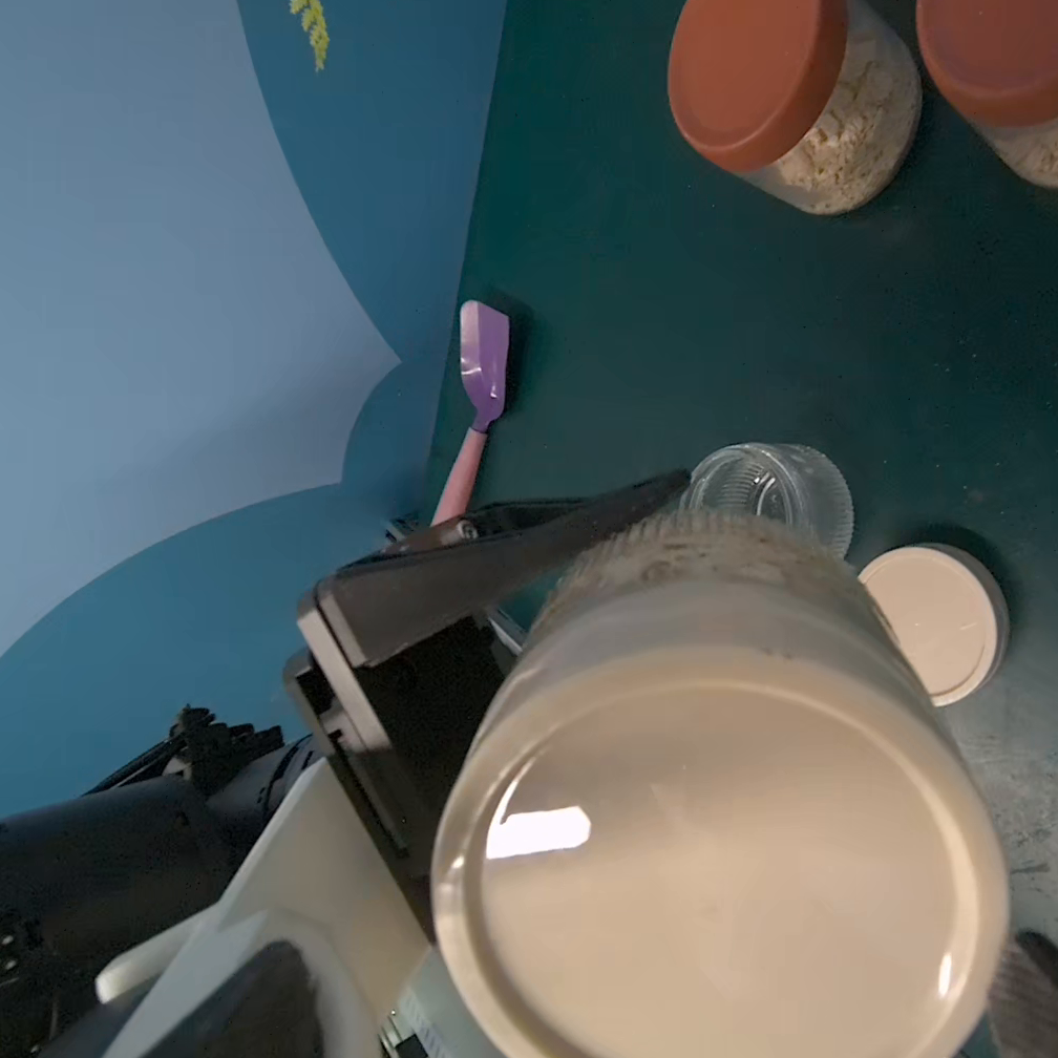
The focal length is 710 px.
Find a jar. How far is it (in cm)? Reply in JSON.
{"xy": [789, 68], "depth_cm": 29.1}
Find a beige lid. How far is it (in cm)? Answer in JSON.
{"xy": [936, 593], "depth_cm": 36.0}
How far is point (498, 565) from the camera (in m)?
0.162
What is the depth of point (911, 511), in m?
0.384
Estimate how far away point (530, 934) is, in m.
0.104
